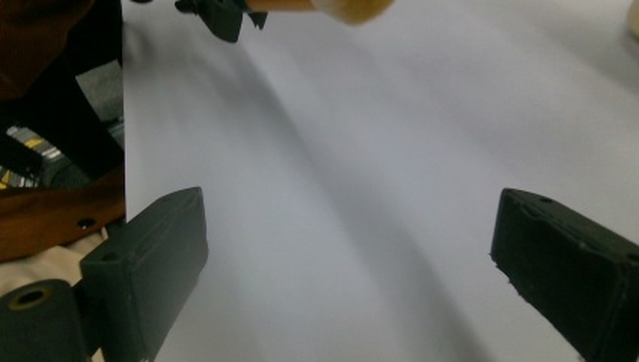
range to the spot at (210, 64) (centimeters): 26.6
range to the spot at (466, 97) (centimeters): 19.4
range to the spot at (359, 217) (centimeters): 17.0
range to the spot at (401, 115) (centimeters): 19.8
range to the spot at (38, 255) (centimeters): 28.0
